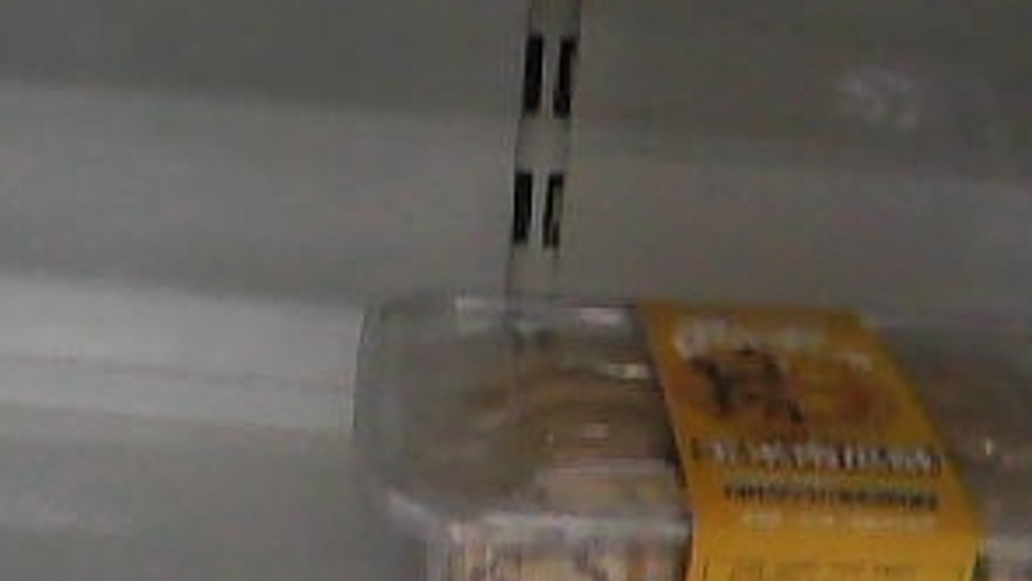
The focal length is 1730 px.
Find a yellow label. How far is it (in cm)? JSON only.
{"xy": [830, 558], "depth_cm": 42.8}
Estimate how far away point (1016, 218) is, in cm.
61.8
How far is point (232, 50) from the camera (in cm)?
61.0
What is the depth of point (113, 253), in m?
0.640
